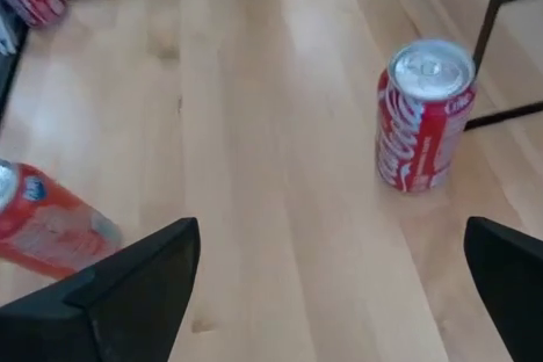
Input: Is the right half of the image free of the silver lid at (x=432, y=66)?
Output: no
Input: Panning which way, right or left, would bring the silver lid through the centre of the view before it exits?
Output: right
